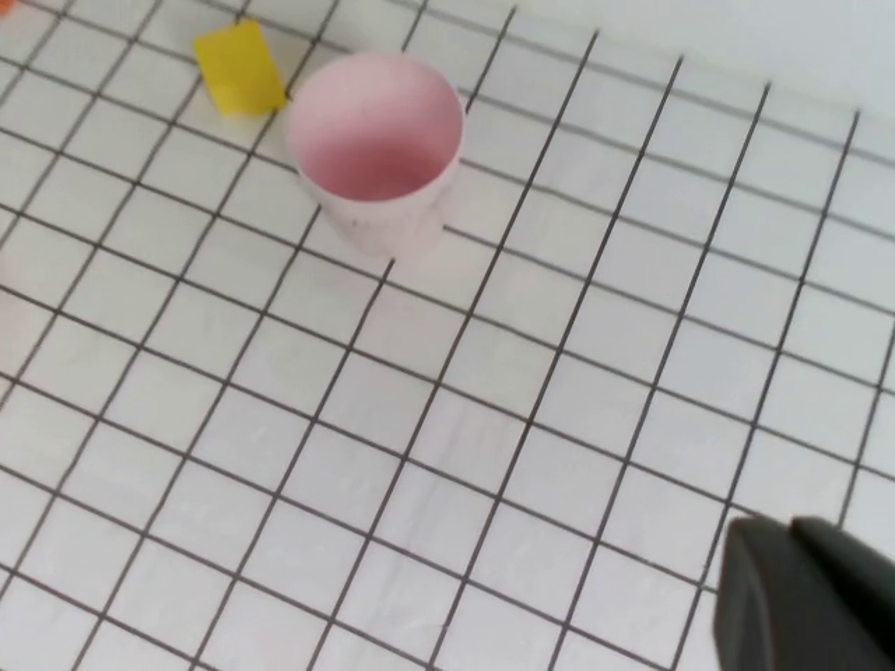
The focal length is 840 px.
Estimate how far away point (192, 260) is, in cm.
49.0
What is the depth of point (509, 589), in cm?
42.4
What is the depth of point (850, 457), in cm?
44.2
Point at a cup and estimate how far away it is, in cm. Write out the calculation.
Position in the image: (374, 125)
Opposite edges: (356, 245), (386, 53)
Size in the image = sqrt((386 - 356)^2 + (245 - 53)^2) = 194 px
Real size: about 9.9 cm
Distance from the camera = focal length * real size / size in the image = 840 * 9.9 / 194 = 42.9 cm
